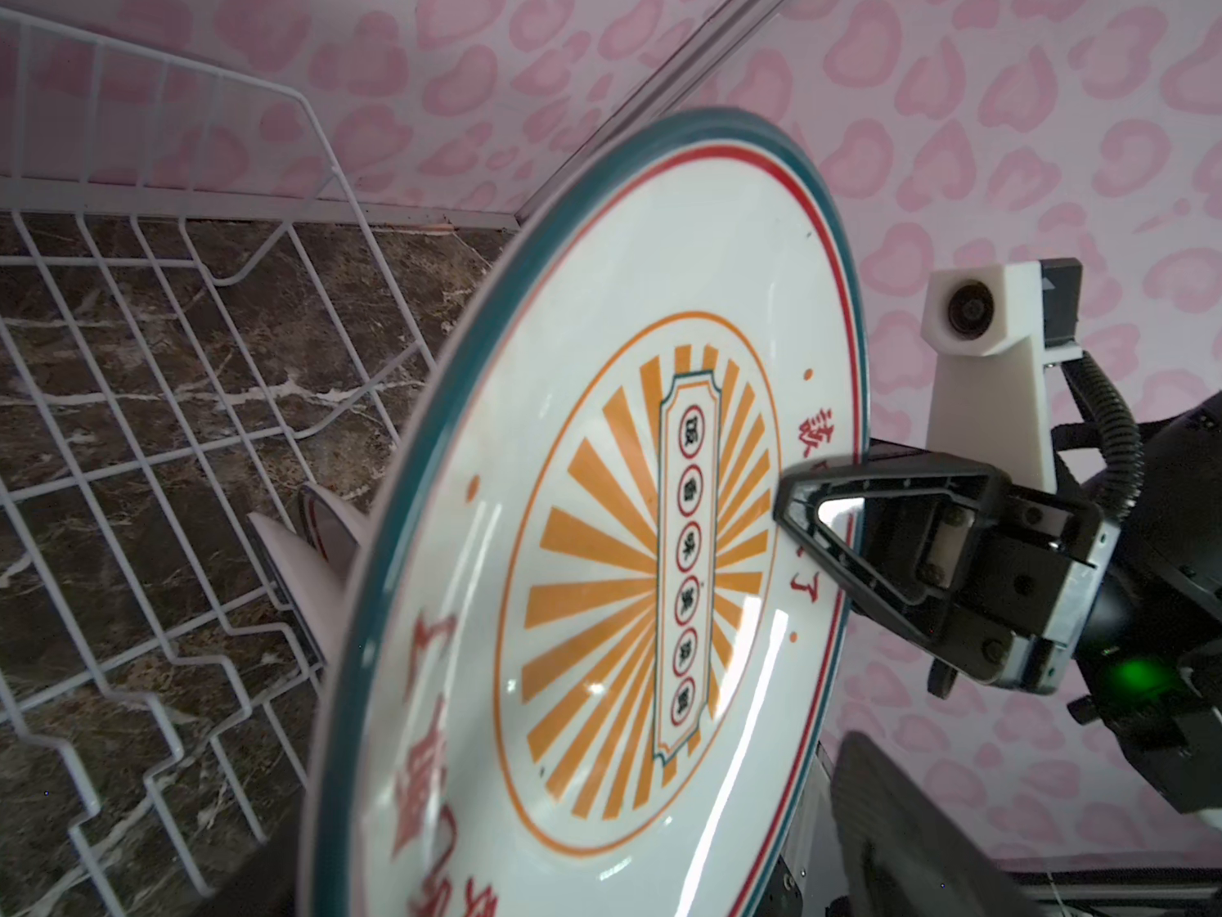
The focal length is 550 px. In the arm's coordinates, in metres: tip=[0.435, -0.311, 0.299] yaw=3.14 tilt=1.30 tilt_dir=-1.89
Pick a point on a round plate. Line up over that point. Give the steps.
Round plate: at (571, 724)
Where the gripper would land: (523, 780)
Offset right in the image ≈ 0.011 m
Offset up in the image ≈ 0.011 m
Image right, in the arm's axes = (cos(yaw), sin(yaw)) = (cos(3.14), sin(3.14)) = (-1.000, 0.002)
Image up, in the arm's axes = (-sin(yaw), cos(yaw)) = (-0.002, -1.000)
Move = offset right × image right + offset up × image up = 0.011 × (-1.000, 0.002) + 0.011 × (-0.002, -1.000) = (-0.011, -0.011) m
Target = tip + move = (0.435, -0.311) + (-0.011, -0.011) = (0.424, -0.322) m
Distance to move = √((-0.011)² + (-0.011)²) = 0.016 m
Lined up before the move (within 0.02 m)? 0.016 < 0.02, so yes
